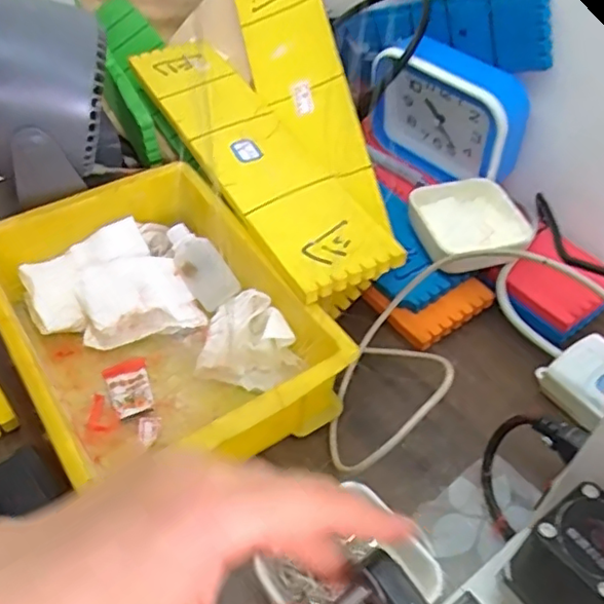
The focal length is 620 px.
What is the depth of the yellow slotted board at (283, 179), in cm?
51.7
